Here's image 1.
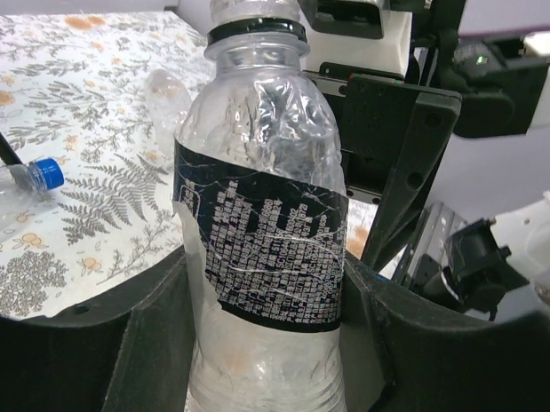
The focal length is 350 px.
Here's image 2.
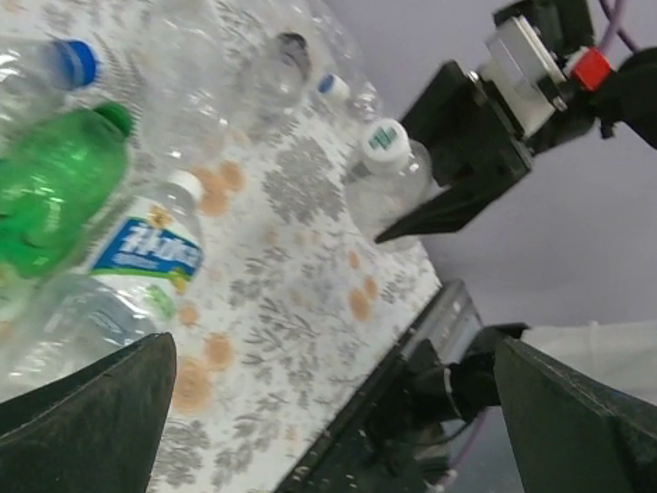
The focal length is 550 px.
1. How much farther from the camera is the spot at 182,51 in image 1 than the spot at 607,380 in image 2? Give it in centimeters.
21.3 cm.
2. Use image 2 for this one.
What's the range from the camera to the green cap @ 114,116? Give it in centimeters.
About 38.8 cm.
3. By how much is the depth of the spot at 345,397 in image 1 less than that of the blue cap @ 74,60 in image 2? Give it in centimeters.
25.1 cm.
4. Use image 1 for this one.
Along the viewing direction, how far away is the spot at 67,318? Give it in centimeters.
About 6.6 cm.
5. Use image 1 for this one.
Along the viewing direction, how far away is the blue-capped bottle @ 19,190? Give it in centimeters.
About 34.0 cm.
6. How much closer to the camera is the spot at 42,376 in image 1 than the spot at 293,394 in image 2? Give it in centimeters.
42.5 cm.
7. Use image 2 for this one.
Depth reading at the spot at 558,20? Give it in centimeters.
About 41.9 cm.
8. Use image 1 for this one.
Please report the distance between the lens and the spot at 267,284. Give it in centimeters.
About 9.2 cm.
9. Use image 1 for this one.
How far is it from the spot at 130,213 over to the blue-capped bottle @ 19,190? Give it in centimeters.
About 10.8 cm.
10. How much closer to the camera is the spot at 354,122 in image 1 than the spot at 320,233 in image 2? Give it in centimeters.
39.6 cm.
